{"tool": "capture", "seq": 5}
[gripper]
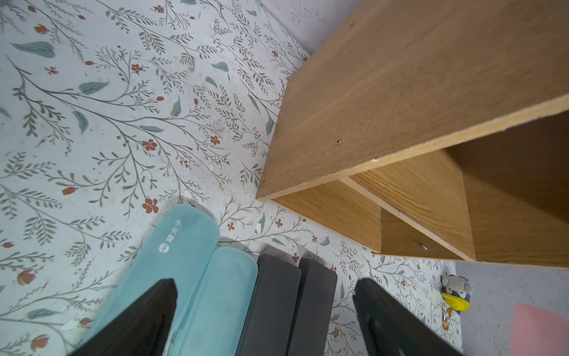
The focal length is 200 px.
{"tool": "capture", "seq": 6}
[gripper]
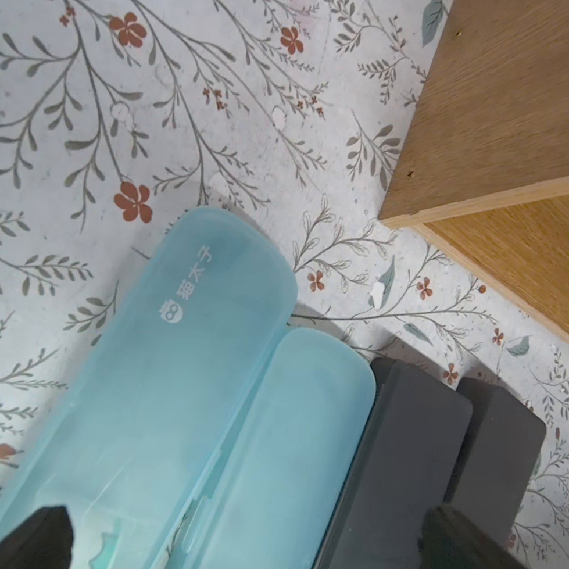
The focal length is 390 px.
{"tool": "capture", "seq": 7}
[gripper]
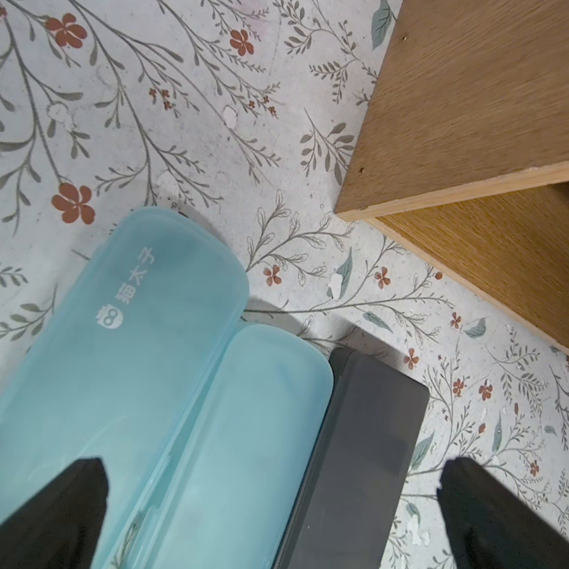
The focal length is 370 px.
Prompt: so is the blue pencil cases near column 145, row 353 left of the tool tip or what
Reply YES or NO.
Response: YES

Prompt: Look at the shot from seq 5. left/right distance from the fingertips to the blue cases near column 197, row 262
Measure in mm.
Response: left by 92

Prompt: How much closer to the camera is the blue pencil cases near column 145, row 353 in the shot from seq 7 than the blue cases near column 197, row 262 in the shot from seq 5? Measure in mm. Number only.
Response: 67

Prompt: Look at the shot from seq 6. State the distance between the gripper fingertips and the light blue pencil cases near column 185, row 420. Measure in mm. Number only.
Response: 107

